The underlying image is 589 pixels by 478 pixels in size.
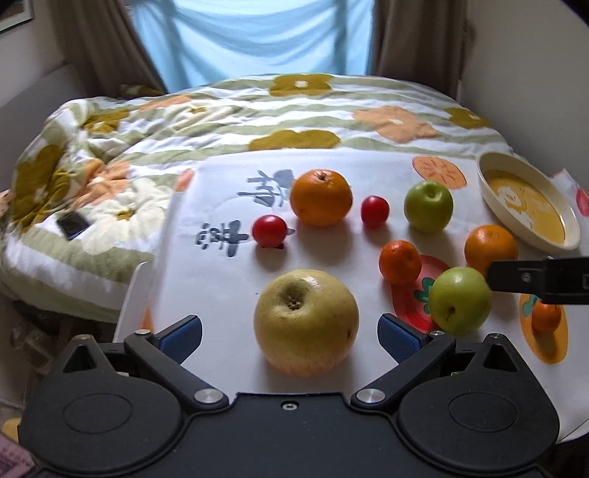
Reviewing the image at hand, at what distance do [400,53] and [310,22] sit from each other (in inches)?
20.16

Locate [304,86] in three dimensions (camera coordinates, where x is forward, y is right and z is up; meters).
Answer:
(0.992, 0.061, 0.705)

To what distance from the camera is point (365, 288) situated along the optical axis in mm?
231

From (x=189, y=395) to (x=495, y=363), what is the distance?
0.10m

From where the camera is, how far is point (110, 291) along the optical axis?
489 mm

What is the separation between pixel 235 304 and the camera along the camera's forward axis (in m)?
0.23

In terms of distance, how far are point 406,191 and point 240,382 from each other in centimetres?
27.7

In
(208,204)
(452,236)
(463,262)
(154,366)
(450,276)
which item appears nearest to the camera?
(154,366)

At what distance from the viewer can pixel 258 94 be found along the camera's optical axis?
97.9cm

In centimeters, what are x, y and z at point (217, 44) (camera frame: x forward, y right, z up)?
(114.4, -39.7, 116.4)

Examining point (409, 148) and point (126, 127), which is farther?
point (126, 127)

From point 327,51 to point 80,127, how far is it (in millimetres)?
1305

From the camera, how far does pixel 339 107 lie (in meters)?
0.86

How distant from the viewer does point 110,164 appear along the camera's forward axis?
29.82 inches

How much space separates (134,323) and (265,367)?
0.11 m

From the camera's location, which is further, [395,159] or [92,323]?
[92,323]

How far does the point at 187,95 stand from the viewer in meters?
0.97

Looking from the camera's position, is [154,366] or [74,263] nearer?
[154,366]

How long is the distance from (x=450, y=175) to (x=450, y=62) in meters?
1.35

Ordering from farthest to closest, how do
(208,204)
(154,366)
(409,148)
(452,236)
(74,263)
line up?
1. (409,148)
2. (74,263)
3. (208,204)
4. (452,236)
5. (154,366)

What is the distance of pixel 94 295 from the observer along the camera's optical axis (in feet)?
1.62

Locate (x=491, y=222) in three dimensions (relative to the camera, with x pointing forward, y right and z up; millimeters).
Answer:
(272, 252, 41)

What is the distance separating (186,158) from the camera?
735 mm
